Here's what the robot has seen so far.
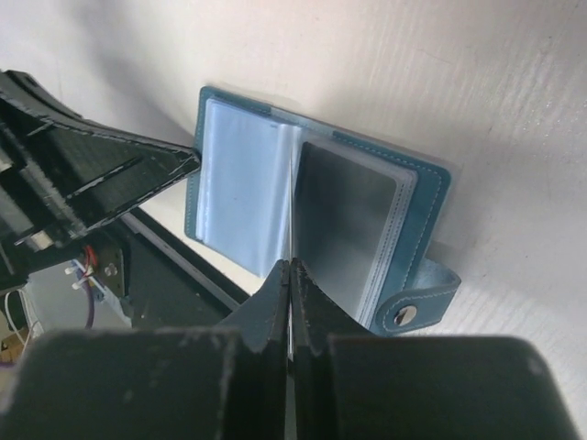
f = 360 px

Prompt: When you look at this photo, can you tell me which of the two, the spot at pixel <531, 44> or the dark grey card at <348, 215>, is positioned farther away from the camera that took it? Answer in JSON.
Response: {"result": "dark grey card at <348, 215>"}

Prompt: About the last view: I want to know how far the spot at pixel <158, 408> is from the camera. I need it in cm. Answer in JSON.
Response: {"result_cm": 2.9}

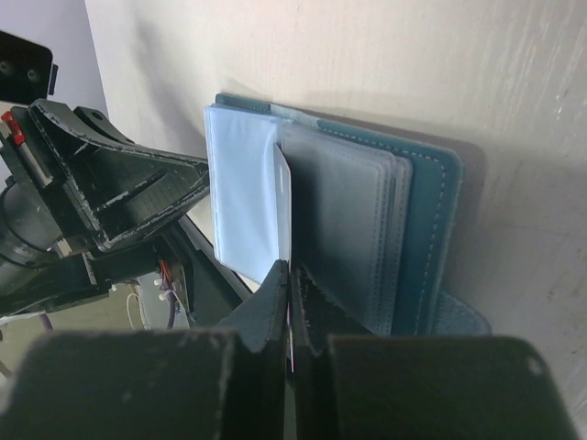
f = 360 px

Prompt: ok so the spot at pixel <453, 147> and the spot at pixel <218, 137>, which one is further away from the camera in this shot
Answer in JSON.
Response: {"result": "spot at pixel <218, 137>"}

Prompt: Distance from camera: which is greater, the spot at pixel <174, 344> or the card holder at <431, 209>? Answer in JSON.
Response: {"result": "card holder at <431, 209>"}

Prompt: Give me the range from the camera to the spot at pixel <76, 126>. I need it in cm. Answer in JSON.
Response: {"result_cm": 22.0}

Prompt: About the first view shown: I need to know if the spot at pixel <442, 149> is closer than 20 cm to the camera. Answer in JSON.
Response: {"result": true}

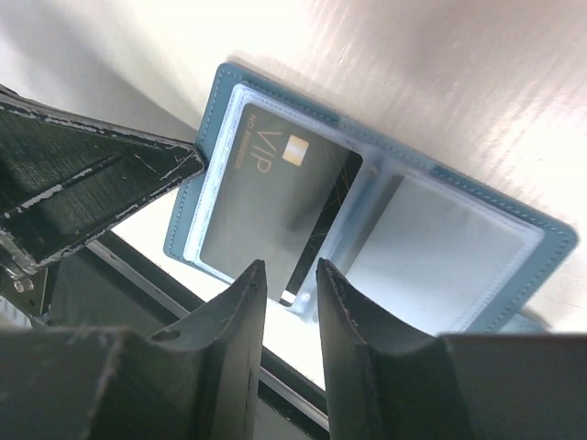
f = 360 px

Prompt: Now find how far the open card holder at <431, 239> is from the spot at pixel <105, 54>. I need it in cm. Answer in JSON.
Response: {"result_cm": 18.3}

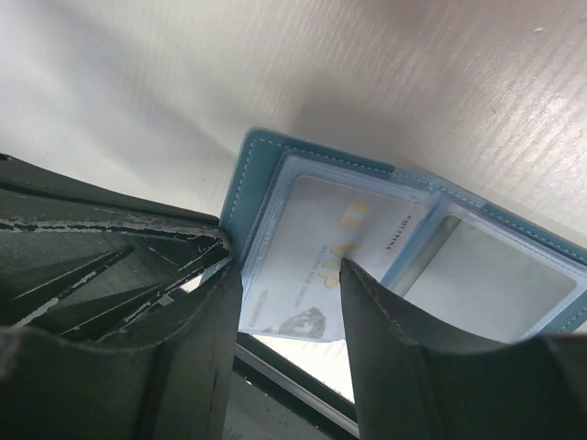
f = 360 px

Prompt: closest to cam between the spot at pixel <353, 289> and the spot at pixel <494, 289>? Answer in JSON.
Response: {"result": "spot at pixel <353, 289>"}

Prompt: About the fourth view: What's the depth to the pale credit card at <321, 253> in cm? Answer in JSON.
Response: {"result_cm": 14.6}

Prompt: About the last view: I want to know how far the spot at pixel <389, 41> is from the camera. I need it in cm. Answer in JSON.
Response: {"result_cm": 13.6}

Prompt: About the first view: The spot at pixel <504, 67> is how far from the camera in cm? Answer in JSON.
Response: {"result_cm": 12.2}

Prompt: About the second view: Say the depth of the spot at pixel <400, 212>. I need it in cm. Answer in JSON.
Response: {"result_cm": 11.0}

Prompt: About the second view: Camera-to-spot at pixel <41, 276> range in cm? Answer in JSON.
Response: {"result_cm": 32.2}

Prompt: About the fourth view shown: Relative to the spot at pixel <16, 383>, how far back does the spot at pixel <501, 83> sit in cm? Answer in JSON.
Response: {"result_cm": 9.8}

